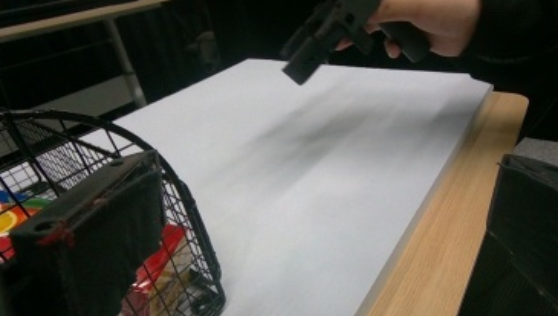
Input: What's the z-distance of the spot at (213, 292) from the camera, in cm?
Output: Roughly 23.4 cm
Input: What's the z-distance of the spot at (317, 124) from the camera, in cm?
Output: Roughly 43.9 cm
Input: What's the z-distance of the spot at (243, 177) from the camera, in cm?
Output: Roughly 35.9 cm
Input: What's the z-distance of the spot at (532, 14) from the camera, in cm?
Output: Roughly 28.7 cm
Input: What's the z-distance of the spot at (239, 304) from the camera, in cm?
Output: Roughly 22.8 cm
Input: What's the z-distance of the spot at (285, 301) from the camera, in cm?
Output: Roughly 22.3 cm
